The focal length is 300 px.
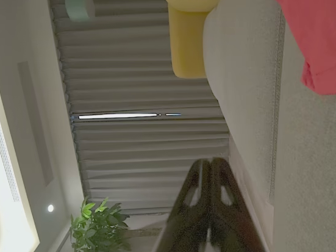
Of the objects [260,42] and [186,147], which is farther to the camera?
[186,147]

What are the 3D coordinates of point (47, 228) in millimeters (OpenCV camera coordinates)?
(-1473, 1264, 3823)

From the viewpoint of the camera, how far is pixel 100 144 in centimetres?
408.2

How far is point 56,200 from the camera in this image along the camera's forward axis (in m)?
4.07

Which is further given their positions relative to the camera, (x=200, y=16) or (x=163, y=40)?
(x=163, y=40)

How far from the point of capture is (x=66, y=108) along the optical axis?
3.88 m

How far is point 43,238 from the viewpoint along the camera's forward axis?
12.230 ft

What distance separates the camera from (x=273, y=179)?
601 mm

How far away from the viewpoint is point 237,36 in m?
0.78

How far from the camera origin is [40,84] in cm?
381.4

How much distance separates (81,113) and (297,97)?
152.94 inches

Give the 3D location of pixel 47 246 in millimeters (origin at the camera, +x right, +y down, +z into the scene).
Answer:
(-1451, 1458, 3747)

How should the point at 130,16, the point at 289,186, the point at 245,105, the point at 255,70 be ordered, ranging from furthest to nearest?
the point at 130,16
the point at 245,105
the point at 255,70
the point at 289,186

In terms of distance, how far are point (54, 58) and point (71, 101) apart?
54.6cm

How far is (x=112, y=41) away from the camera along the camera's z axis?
370.2 cm

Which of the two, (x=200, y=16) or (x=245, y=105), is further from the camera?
(x=200, y=16)

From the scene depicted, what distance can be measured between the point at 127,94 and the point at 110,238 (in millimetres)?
1718

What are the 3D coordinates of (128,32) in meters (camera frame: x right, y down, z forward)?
(-0.441, -1.089, 3.651)

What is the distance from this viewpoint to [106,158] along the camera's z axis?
13.564 feet

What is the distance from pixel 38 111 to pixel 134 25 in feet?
4.96

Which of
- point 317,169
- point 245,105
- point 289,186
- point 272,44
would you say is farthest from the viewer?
point 245,105

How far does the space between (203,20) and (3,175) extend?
2.28m

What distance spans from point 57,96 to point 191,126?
5.474ft
